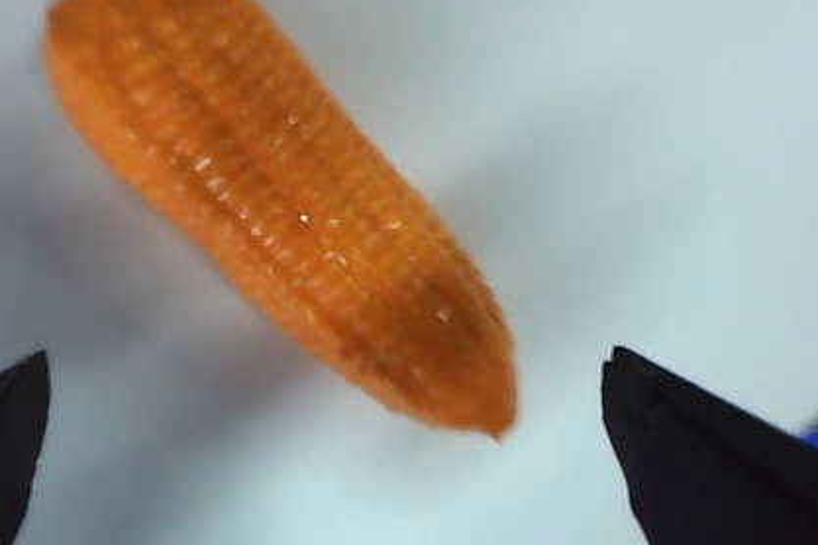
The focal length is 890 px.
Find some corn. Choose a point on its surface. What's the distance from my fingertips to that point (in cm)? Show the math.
Where the fingertips would meet: pixel (328, 381), depth ≈ 13.3 cm
Corn: pixel (277, 187), depth ≈ 18.5 cm
Ahead = object depth - fingertip depth = 18.5 - 13.3 = 5.2 cm
Right of the fingertips ≈ -1.1 cm
Down from the fingertips ≈ -3.0 cm
Straight-line distance = √(ahead² + right² + down²) = √(5.2² + (-1.1)² + (-3.0)²) = 6.1 cm
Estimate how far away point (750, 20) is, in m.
0.248
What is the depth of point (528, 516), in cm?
22.9
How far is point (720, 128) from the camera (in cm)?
24.4
